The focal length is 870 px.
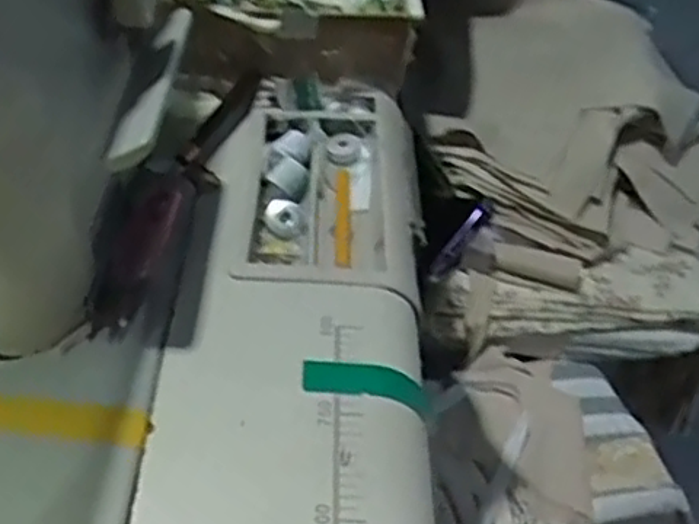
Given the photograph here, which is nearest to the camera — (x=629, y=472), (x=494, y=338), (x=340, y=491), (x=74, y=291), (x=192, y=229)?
(x=340, y=491)

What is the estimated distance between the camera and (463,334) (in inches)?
34.12

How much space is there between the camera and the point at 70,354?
372 millimetres

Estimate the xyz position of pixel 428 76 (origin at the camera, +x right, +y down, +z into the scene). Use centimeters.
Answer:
(9.8, -23.0, 107.4)

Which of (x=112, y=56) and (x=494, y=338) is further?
(x=494, y=338)

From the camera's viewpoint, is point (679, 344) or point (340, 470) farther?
point (679, 344)

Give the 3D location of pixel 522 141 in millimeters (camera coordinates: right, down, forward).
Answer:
(174, -121, 879)

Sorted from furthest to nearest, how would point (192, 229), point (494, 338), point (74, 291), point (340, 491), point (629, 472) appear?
point (494, 338) > point (629, 472) > point (192, 229) > point (74, 291) > point (340, 491)

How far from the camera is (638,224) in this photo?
924 millimetres

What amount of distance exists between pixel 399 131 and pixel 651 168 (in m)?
0.496

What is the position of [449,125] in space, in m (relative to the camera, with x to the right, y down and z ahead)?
(0.102, -0.139, 0.889)

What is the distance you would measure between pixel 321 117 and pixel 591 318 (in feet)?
1.529

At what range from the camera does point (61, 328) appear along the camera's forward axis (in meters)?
0.376

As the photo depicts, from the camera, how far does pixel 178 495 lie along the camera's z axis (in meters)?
0.619

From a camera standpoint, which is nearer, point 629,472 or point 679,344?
point 629,472

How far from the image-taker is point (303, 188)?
478 mm

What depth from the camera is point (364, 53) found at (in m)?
0.516

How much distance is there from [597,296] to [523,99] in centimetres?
27.6

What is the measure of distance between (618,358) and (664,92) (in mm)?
304

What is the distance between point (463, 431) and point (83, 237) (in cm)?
44.6

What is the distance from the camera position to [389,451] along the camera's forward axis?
1.166 feet

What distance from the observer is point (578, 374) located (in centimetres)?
81.1

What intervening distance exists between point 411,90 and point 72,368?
79.4 cm
